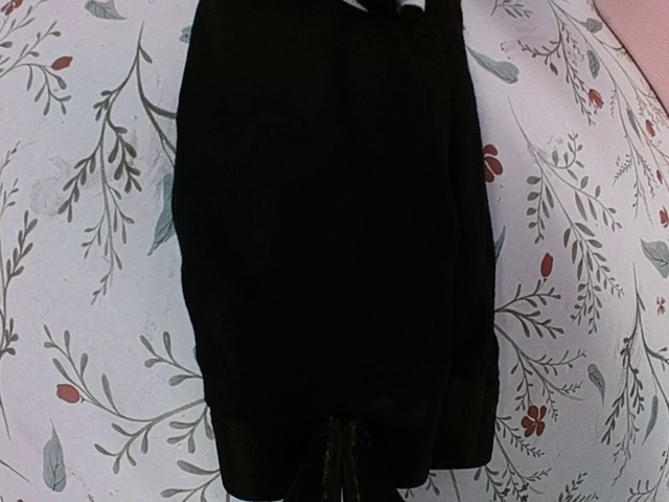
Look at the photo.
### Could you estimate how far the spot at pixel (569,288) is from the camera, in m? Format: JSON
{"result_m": 0.123}

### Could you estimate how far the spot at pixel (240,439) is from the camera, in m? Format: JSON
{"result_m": 0.095}

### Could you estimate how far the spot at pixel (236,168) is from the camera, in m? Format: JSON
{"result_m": 0.105}

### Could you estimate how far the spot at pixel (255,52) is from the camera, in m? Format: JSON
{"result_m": 0.111}

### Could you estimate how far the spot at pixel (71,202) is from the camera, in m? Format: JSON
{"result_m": 0.102}

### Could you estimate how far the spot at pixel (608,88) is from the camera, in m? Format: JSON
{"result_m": 0.144}

